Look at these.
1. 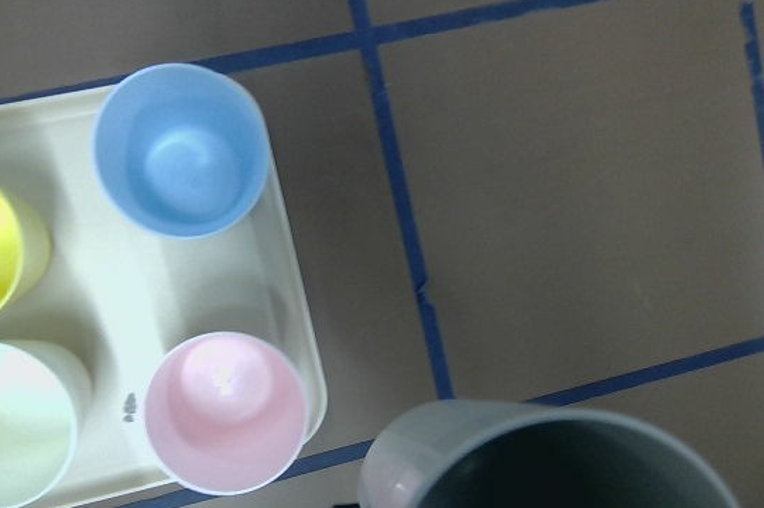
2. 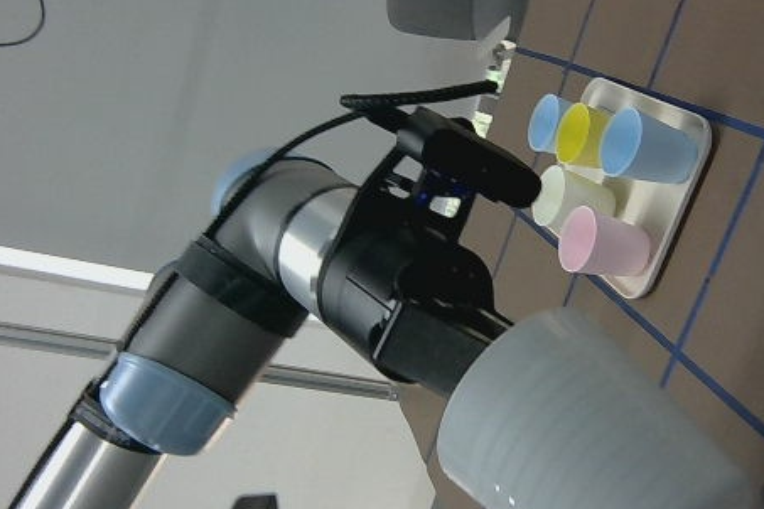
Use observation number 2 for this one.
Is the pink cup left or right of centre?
Right

